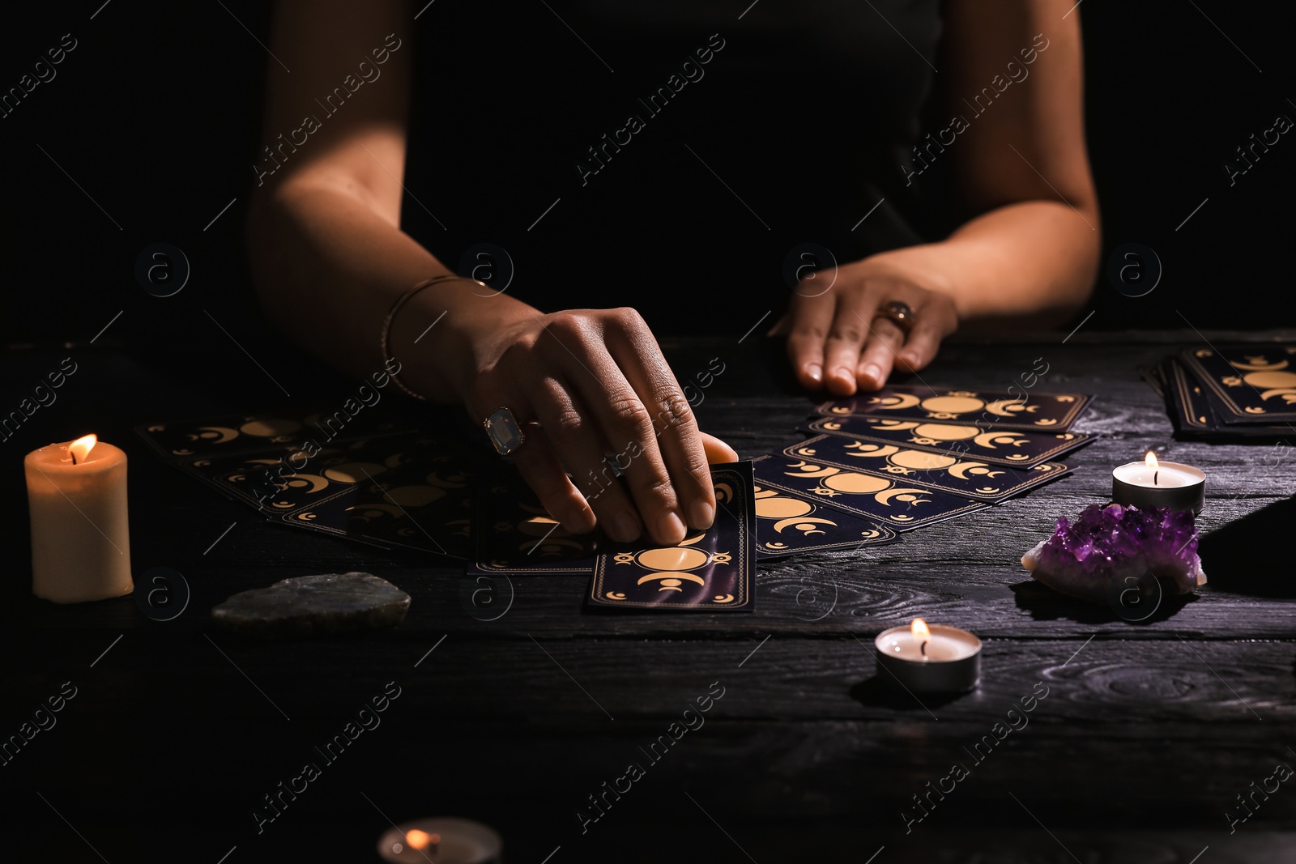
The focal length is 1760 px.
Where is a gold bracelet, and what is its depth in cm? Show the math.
Location: (394, 313)
Edge pixels: (388, 375), (442, 274)
Size in pixels = sqrt((442 - 388)^2 + (375 - 274)^2) = 115 px
Real size ≈ 5.5 cm
Distance from the camera = focal length * real size / size in pixels = 1760 * 5.5 / 115 = 84.2 cm
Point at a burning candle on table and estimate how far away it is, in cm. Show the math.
Location: (78, 521)
Edge pixels: (74, 440), (83, 600)
Size in pixels = sqrt((83 - 74)^2 + (600 - 440)^2) = 160 px
Real size ≈ 5.6 cm
Distance from the camera = focal length * real size / size in pixels = 1760 * 5.6 / 160 = 61.6 cm
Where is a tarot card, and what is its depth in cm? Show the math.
Location: (956, 440)
Edge pixels: (810, 427), (1088, 442)
Size in pixels = sqrt((1088 - 810)^2 + (442 - 427)^2) = 278 px
Real size ≈ 12.3 cm
Distance from the camera = focal length * real size / size in pixels = 1760 * 12.3 / 278 = 77.9 cm
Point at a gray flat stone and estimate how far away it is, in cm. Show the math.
Location: (313, 606)
Edge pixels: (211, 617), (408, 598)
Size in pixels = sqrt((408 - 211)^2 + (617 - 598)^2) = 198 px
Real size ≈ 6.8 cm
Distance from the camera = focal length * real size / size in pixels = 1760 * 6.8 / 198 = 60.4 cm
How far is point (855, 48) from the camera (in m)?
1.051
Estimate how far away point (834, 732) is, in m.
0.548
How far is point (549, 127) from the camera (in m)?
1.080
